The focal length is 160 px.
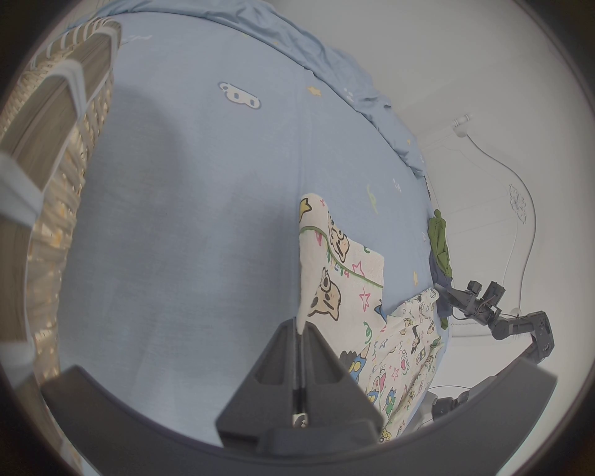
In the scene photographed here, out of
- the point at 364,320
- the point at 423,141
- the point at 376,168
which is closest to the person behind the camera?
the point at 364,320

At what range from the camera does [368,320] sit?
159 mm

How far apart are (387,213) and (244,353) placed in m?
0.304

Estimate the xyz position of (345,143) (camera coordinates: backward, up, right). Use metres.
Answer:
(-0.248, 0.166, 0.085)

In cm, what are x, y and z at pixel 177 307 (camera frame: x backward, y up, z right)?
(-7.2, -3.8, -6.5)

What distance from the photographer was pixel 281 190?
0.136m

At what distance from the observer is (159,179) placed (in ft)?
0.257

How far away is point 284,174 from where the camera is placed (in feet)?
0.470

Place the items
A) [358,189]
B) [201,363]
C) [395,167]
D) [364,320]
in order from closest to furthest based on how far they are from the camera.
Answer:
[201,363] → [364,320] → [358,189] → [395,167]

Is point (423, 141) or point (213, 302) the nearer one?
point (213, 302)

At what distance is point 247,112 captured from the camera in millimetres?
134

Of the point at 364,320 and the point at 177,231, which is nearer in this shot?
the point at 177,231

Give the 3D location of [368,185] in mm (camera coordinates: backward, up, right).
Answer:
(-253, 90, 120)

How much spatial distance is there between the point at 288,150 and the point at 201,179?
95 mm

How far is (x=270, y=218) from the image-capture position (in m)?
0.123

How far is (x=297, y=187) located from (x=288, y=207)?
0.026m

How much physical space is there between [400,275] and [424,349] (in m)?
0.235

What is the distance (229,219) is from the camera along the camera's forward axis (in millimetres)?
103

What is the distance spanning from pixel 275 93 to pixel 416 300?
44.1 cm

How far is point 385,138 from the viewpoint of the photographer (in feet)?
1.517

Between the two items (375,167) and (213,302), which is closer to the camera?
(213,302)

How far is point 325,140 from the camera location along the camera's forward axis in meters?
0.208

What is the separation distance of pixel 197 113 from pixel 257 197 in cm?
9.4
